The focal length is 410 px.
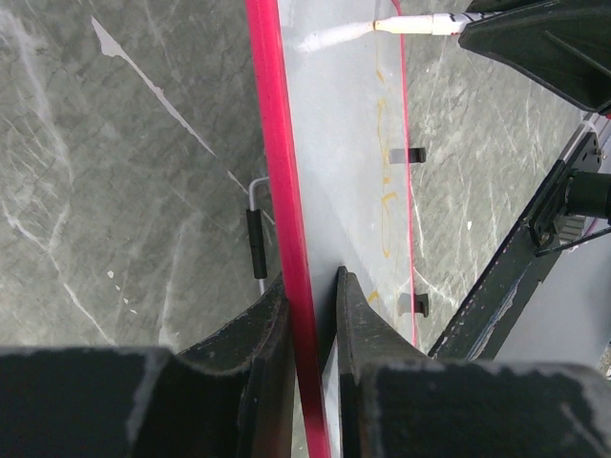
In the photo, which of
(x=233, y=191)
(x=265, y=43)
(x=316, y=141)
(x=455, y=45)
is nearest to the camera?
(x=265, y=43)

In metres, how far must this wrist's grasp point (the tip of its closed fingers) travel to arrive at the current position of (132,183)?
0.166

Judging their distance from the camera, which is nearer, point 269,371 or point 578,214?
point 269,371

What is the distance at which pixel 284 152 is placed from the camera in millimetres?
99

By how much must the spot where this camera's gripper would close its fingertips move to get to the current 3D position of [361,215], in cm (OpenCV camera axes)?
(1.8, -2.4, 2.6)

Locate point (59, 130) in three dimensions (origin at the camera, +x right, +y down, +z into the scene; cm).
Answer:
(-13.6, -5.5, 23.8)

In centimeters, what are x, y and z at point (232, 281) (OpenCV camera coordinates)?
(-5.4, 4.0, 31.3)

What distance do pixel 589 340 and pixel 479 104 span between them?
1.885 ft

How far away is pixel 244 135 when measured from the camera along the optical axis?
0.974 feet

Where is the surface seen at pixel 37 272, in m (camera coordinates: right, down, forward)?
(-0.152, 0.025, 0.245)

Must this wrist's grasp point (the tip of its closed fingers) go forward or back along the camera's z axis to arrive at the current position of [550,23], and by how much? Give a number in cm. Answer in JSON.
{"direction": "forward", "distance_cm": 2.6}

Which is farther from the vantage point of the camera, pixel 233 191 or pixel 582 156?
pixel 582 156

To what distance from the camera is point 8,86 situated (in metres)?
0.223

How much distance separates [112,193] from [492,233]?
0.420 m

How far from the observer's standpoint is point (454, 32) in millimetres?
200

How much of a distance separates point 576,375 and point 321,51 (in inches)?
4.82

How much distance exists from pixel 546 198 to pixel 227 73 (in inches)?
18.47

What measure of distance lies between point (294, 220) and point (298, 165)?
1.5cm

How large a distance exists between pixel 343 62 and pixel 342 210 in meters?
0.057

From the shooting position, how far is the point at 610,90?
189 millimetres

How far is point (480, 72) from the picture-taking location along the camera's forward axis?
427 millimetres

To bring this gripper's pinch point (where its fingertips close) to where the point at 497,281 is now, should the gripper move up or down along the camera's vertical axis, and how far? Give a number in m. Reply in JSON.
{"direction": "down", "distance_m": 0.050}

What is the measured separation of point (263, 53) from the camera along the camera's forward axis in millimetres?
95

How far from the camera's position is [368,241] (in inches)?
7.40

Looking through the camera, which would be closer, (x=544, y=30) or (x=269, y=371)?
(x=269, y=371)

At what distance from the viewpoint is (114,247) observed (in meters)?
0.264

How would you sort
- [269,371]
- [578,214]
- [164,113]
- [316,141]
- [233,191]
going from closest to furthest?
[269,371] → [316,141] → [164,113] → [233,191] → [578,214]
